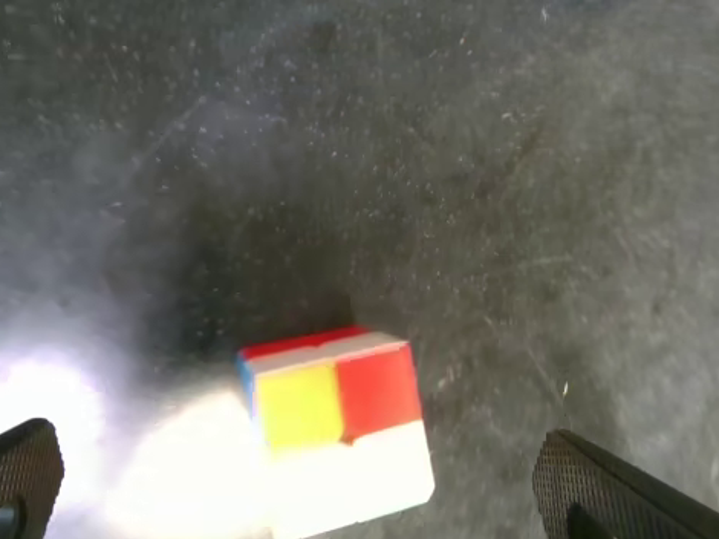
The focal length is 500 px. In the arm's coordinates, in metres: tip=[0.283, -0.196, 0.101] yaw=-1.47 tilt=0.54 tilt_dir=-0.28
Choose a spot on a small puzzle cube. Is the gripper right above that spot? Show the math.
Small puzzle cube: at (334, 434)
Where the gripper would land: (264, 382)
Gap right in the picture ≈ 0.022 m
Gap up in the picture ≈ -0.016 m
Picture right, in the arm's axes = (cos(yaw), sin(yaw)) = (cos(-1.47), sin(-1.47)) = (0.101, -0.995)
Picture up, in the arm's axes = (-sin(yaw), cos(yaw)) = (0.995, 0.101)
Move = gap right × picture right + gap up × picture up = 0.022 × (0.101, -0.995) + (-0.016) × (0.995, 0.101) = (-0.014, -0.024) m
Goal = tip + move = (0.283, -0.196) + (-0.014, -0.024) = (0.269, -0.220) m
Distance to move = √((-0.014)² + (-0.024)²) = 0.028 m
Lined up (within 0.02 m)? 0.028 ≥ 0.02, so no
